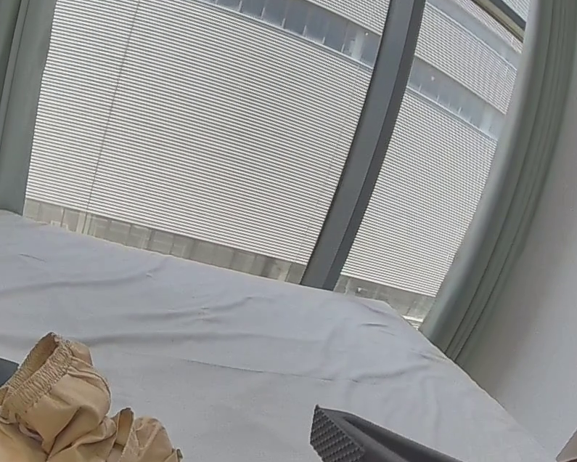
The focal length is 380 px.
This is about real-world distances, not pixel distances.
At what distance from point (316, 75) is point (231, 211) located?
69.6cm

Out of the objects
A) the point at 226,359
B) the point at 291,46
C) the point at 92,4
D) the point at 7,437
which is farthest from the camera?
the point at 291,46

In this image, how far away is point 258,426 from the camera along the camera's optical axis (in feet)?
2.261

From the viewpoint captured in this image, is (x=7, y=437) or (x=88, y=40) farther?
(x=88, y=40)

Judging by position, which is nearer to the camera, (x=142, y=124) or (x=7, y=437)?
(x=7, y=437)

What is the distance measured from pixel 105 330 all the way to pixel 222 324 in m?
0.364

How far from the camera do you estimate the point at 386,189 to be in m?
1.817

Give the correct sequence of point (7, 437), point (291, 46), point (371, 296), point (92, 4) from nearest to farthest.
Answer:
point (7, 437)
point (92, 4)
point (291, 46)
point (371, 296)

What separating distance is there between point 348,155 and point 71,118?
1228 mm

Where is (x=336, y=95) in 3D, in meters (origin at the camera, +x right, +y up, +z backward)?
(0.236, 0.591, -1.706)

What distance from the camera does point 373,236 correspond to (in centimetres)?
185.8

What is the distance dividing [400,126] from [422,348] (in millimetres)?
938

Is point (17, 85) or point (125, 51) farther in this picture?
point (125, 51)

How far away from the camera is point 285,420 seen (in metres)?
0.741

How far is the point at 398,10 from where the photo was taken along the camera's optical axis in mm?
1666

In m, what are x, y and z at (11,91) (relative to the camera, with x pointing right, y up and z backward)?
(-0.866, 0.480, -0.953)

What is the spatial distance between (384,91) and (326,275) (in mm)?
845

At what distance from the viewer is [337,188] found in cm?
183.5

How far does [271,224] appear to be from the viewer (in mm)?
1738

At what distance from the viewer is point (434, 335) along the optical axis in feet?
6.748

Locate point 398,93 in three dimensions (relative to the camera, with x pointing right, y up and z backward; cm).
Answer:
(50.6, 58.1, -167.6)

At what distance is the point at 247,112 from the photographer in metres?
1.540

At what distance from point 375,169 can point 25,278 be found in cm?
145.8
